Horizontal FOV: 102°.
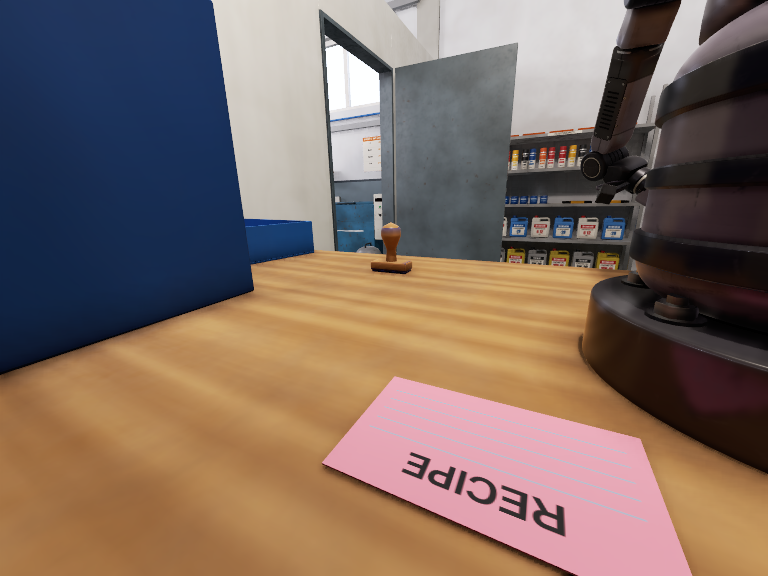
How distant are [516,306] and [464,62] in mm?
2749

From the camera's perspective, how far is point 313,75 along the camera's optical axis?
6.032 ft

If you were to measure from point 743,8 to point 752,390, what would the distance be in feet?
0.580

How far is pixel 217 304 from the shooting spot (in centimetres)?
35.9

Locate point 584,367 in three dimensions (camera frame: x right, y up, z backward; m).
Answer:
(0.136, -0.054, -0.211)

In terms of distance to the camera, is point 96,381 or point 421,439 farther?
point 96,381

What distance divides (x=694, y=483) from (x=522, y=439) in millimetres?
64

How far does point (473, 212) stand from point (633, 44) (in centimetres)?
224.3

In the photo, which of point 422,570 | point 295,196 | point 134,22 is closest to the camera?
point 422,570

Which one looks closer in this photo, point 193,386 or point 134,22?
point 193,386

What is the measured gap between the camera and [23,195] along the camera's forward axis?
0.218m

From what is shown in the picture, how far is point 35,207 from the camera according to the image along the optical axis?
0.224 meters

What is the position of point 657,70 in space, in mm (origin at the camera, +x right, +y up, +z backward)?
(2649, 2106, -3004)

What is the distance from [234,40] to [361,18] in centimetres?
126.8

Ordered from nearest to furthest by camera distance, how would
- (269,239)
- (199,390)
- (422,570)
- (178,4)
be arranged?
(422,570)
(199,390)
(178,4)
(269,239)

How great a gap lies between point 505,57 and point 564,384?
111.31 inches

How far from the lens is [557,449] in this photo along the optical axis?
0.461ft

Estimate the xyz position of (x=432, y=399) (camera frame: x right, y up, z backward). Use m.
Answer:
(0.028, -0.064, -0.177)

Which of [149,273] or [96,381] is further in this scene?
[149,273]

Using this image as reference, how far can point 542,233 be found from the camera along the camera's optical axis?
354.8cm

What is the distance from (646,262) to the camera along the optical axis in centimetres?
18.3

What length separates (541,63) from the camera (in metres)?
3.389

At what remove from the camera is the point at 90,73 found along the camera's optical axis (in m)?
0.242
